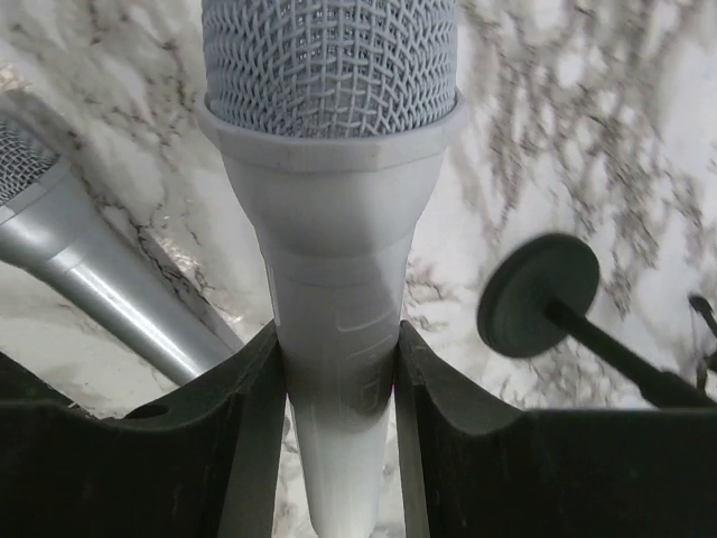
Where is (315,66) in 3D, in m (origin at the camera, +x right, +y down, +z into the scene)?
(-0.007, -0.032, 0.068)

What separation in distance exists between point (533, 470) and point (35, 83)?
229 mm

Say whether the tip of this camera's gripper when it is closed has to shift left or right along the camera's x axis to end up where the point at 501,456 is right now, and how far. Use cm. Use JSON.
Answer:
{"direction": "right", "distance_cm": 2.0}

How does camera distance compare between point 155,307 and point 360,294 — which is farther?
point 155,307

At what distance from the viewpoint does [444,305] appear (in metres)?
0.322

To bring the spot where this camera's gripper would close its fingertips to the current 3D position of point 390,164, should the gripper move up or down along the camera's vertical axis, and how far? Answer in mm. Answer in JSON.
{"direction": "up", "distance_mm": 38}

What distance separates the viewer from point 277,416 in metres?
0.115

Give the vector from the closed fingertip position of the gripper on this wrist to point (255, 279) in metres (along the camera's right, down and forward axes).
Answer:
(-0.055, -0.016, 0.108)

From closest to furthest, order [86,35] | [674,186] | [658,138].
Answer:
[86,35] → [658,138] → [674,186]

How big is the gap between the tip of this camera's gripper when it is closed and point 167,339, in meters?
0.115

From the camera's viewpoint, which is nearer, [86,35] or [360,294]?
[360,294]

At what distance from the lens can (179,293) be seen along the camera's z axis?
0.799 ft

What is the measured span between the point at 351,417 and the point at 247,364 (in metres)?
0.043

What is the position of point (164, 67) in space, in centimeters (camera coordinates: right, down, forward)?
(-8.8, -9.2, 19.4)

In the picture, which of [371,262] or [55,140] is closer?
[371,262]

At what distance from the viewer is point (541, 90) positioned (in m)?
0.271

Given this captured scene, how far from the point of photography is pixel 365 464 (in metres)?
0.149

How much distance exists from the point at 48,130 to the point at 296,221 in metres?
0.172

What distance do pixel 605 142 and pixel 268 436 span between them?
0.313 metres

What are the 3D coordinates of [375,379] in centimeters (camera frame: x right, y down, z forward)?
(0.4, 3.0, 12.3)

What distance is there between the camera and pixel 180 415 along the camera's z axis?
0.234 ft

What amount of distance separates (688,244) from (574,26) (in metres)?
0.258

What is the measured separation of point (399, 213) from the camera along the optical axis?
0.281 feet

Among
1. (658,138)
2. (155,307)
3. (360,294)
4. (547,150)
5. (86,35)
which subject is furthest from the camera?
(658,138)

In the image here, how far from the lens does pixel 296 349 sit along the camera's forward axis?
0.115m

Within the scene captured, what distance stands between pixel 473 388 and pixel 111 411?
252 mm

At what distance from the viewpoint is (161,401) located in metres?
0.080
